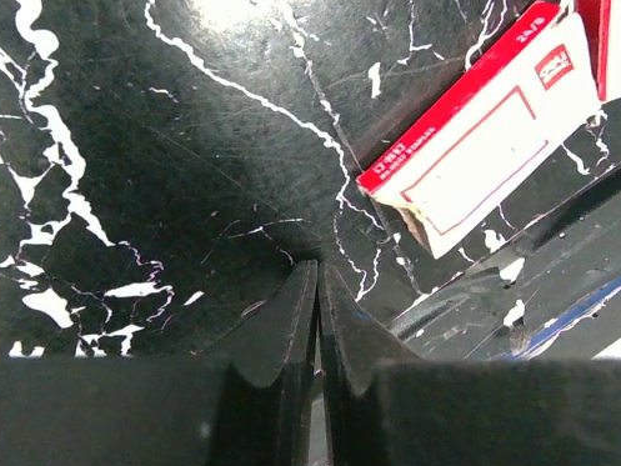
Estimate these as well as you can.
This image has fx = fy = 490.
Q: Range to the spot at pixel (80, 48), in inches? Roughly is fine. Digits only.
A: 4
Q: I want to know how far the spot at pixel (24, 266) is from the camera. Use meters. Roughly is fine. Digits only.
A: 0.12
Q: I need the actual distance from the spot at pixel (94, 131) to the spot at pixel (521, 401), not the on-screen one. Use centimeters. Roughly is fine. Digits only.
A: 10
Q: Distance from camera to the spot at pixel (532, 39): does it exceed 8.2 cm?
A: yes
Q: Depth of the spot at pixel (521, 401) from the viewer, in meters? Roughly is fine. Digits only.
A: 0.03
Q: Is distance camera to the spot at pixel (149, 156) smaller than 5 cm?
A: no
